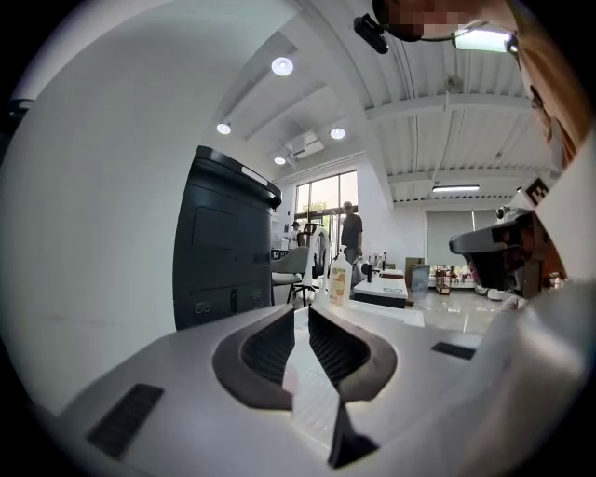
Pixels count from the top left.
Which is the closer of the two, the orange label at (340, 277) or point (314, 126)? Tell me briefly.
The orange label at (340, 277), I think.

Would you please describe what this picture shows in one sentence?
A wide-angle view past a gripper with dark, ridged jaws shows a pump bottle, a large black object on the left, and people in the background.

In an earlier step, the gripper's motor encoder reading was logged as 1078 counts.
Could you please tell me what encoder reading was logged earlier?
The logged encoder reading was 1078 counts.

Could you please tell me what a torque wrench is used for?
Tightening fasteners to a set torque

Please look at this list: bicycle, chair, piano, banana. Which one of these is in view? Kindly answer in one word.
Chair

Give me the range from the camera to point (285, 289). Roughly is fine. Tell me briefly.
2.4 m, roughly.

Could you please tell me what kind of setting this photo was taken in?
It was taken indoors, in a bright room with white walls and ceiling lights.

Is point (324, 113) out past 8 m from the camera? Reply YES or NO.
NO

